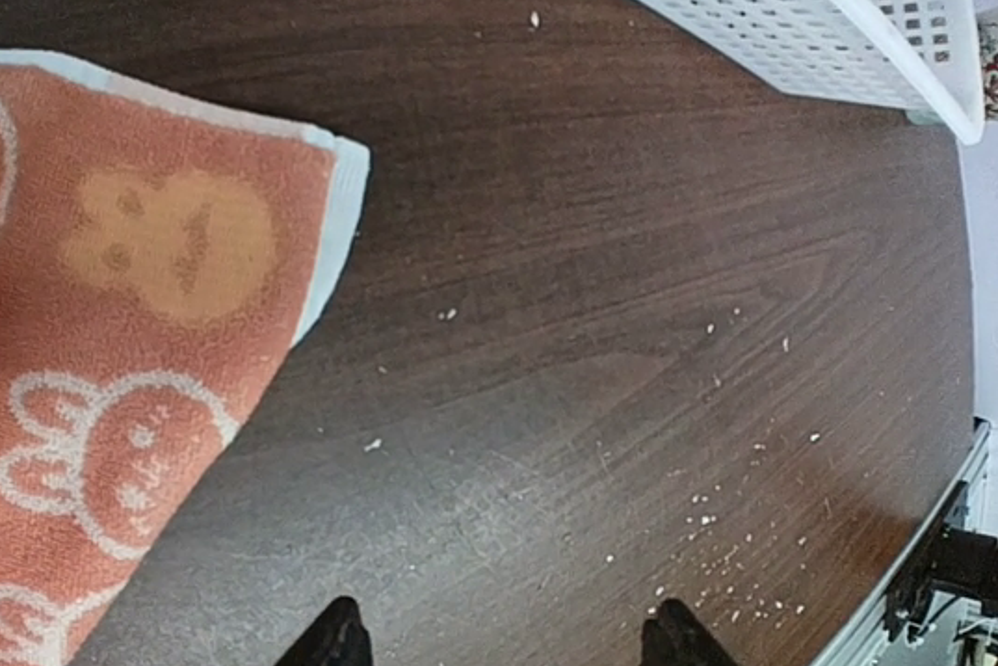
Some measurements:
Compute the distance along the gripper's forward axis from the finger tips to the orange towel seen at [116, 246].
About 2.8 inches.
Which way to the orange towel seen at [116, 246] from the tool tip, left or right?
Left.
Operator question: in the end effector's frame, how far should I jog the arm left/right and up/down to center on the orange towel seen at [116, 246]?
4.0 inches to the left, 1.7 inches up.
